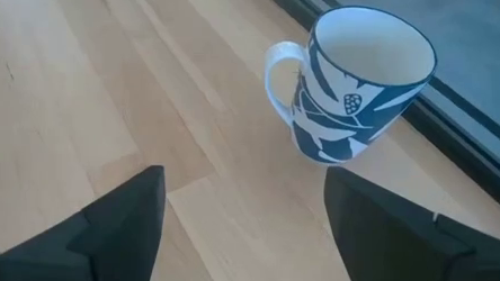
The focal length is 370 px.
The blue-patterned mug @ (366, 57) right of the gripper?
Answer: Yes
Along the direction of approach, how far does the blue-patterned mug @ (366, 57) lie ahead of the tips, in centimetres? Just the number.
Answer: 20.3
